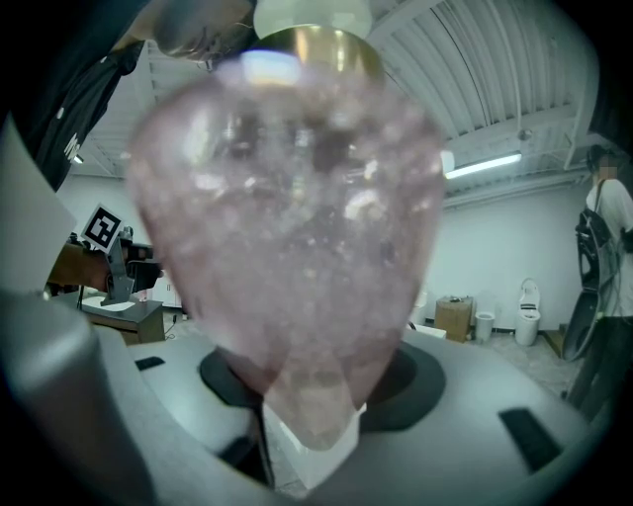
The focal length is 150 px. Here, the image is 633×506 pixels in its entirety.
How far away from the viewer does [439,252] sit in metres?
2.763

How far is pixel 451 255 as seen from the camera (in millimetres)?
2534

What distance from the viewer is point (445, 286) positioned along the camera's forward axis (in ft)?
8.425

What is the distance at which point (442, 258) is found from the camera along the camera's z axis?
2696 millimetres
